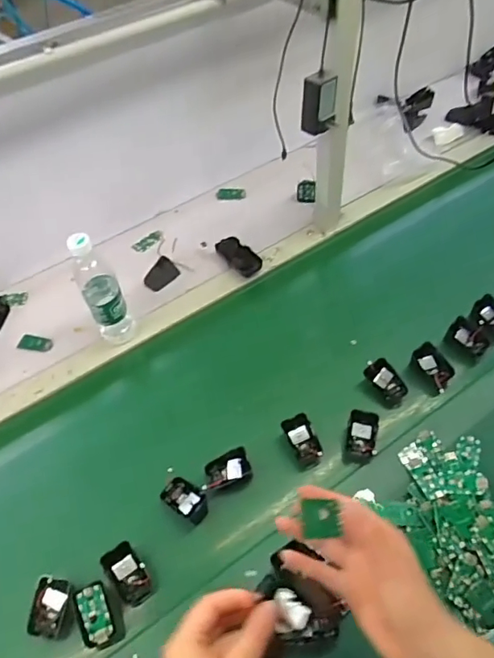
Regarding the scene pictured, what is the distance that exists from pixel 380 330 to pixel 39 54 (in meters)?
0.703

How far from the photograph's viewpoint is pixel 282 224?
1.077 meters

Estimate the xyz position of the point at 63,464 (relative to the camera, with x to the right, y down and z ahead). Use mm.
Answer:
(-345, 256, 960)

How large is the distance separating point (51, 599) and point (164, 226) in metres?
0.740

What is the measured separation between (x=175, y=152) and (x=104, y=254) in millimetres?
265

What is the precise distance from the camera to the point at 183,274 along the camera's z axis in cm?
101.3

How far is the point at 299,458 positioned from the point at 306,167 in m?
0.698

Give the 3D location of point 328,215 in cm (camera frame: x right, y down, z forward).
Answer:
(16.3, -22.6, 101.7)

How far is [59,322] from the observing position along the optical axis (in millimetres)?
977

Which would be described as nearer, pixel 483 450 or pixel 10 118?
pixel 483 450

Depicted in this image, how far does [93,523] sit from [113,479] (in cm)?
8.6

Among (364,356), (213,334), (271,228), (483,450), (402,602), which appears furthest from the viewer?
(271,228)

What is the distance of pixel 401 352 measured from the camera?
2.771ft

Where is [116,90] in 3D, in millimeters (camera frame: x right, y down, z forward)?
(-254, -463, 988)

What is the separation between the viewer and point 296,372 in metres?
0.927

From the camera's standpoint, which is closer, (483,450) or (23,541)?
(483,450)

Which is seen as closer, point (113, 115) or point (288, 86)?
point (288, 86)

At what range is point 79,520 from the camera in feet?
3.124

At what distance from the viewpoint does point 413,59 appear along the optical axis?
126.6 cm

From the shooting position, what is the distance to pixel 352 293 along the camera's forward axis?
0.918m

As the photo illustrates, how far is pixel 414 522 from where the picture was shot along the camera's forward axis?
2.272 ft

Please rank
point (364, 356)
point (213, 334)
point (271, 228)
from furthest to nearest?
1. point (271, 228)
2. point (213, 334)
3. point (364, 356)

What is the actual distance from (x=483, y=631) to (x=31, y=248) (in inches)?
39.77
